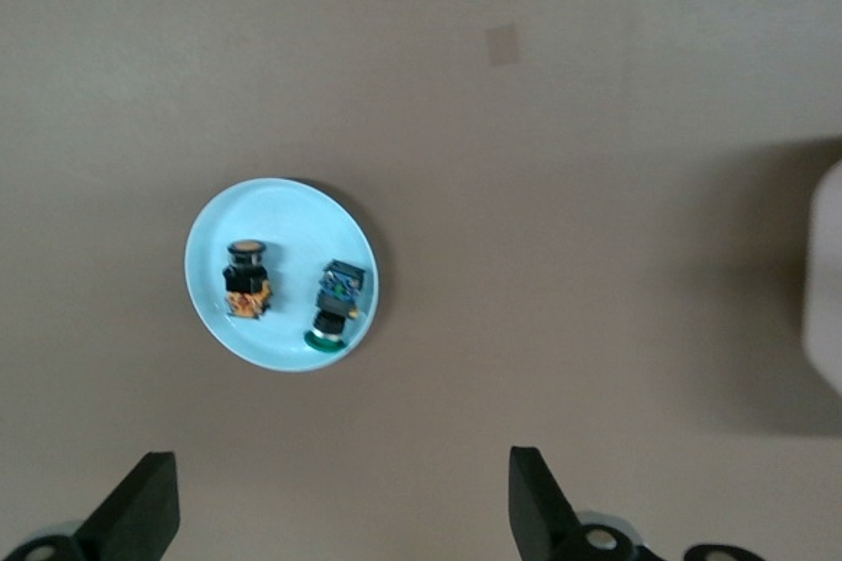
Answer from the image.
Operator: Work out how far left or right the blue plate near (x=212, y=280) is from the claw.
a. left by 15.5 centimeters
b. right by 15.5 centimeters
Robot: a
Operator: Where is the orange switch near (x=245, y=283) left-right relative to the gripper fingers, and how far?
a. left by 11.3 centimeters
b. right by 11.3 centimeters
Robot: a
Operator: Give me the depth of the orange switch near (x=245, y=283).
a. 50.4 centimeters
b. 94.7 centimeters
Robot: a
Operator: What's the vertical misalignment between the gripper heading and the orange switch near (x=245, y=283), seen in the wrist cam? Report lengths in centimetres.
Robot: up by 0.2 centimeters
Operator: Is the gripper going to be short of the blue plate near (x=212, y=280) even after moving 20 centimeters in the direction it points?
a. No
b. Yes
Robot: b
